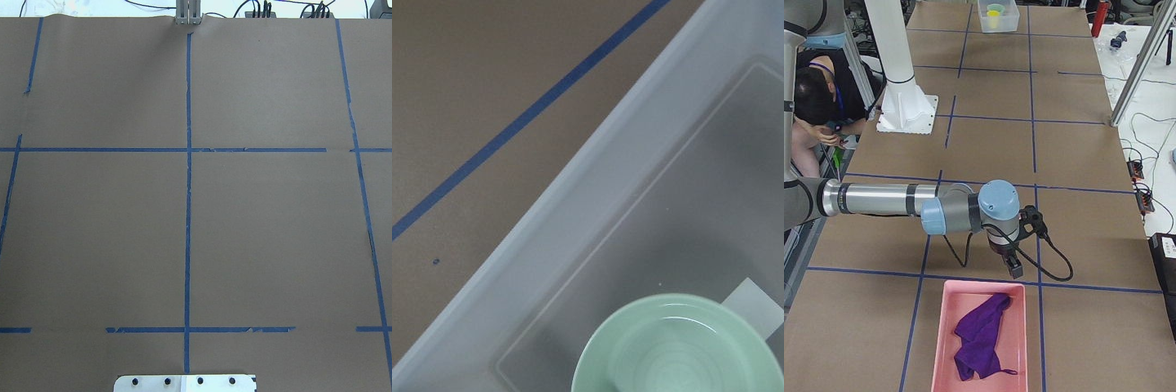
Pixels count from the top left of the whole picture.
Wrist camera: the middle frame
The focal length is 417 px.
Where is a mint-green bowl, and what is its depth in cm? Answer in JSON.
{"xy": [681, 360], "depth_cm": 26.1}
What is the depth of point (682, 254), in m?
0.28
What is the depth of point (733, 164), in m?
0.28
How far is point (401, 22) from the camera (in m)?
0.36
